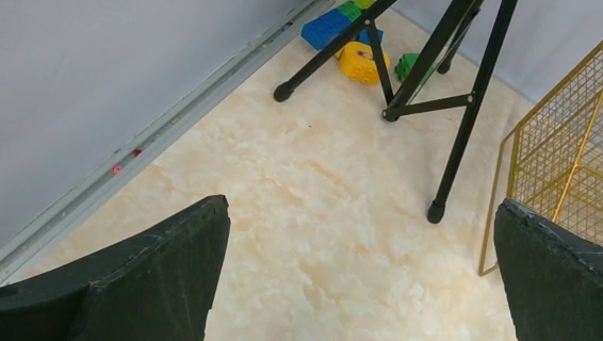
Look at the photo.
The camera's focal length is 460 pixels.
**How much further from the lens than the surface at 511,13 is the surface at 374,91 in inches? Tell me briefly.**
It's 9.4 inches deeper.

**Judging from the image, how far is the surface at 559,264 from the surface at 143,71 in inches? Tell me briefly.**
Roughly 17.9 inches.

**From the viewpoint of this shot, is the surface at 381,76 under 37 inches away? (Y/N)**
Y.

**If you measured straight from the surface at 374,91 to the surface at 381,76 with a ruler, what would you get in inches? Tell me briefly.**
My estimate is 3.1 inches.

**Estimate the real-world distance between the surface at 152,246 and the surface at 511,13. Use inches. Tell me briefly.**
Estimated: 14.8 inches.

